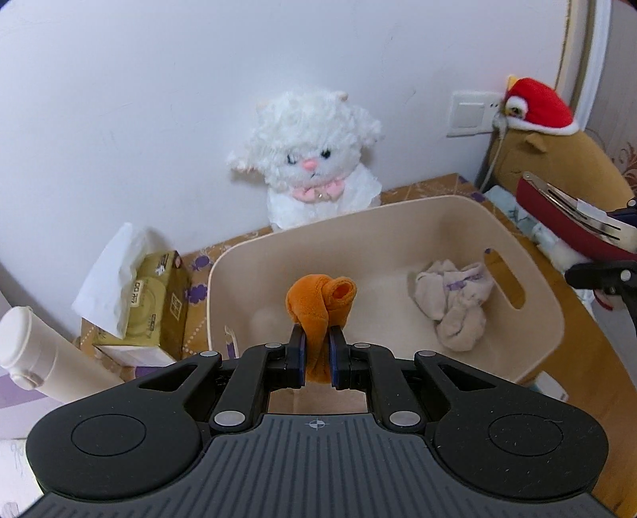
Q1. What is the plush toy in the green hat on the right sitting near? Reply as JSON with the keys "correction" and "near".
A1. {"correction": "The plush toy's hat is red and white, not green.", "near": "a white switch plate on the wall"}

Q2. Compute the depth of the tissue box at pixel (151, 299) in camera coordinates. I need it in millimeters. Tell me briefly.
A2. 293 mm, roughly.

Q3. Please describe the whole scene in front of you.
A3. A beige plastic bin with a pale bundle of cloth inside sits on a wooden surface against a white wall, and my black gripper is holding orange fabric over it. A fluffy white plush toy with a pink bow is behind the bin, with a tissue box and a white bottle to the left. On the right there is a brown plush toy wearing a red hat, near a light switch on the wall.

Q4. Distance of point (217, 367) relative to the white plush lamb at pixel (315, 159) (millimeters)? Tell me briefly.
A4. About 233 mm, straight-line.

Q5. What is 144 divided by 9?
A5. 16

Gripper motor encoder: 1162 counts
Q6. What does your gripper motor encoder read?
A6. 1162 counts

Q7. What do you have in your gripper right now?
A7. I'm holding a rolled or folded piece of orange fabric between my fingertips.

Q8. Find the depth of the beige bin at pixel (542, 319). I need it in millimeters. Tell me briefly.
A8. The beige bin at pixel (542, 319) sits about 222 mm away.

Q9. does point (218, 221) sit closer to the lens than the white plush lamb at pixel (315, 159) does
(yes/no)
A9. No.

